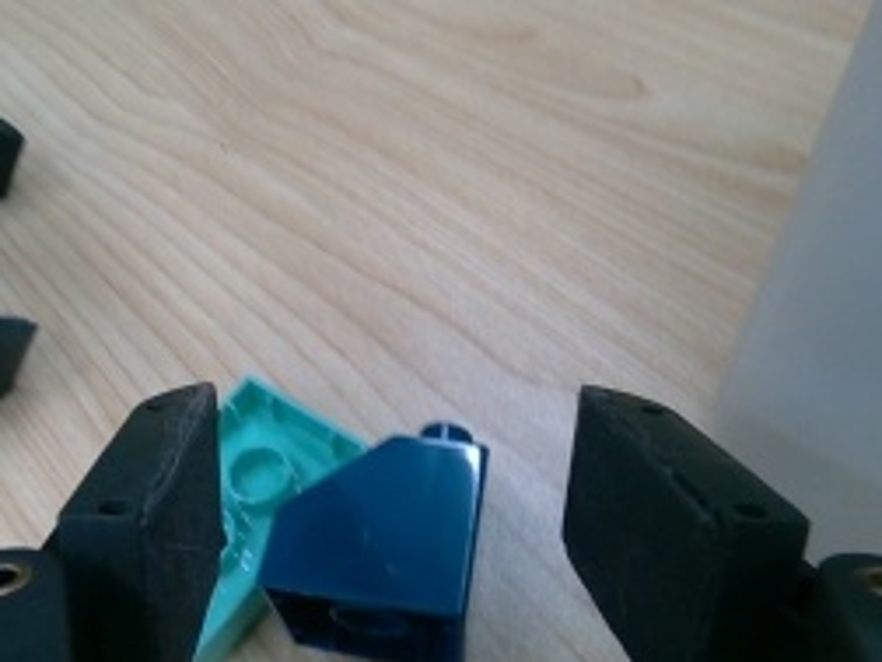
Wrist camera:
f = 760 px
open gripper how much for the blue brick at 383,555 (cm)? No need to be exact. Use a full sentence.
Side to side, the width of the blue brick at 383,555 is about 3cm.
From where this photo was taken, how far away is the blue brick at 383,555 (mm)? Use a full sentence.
The camera is separated from the blue brick at 383,555 by 114mm.
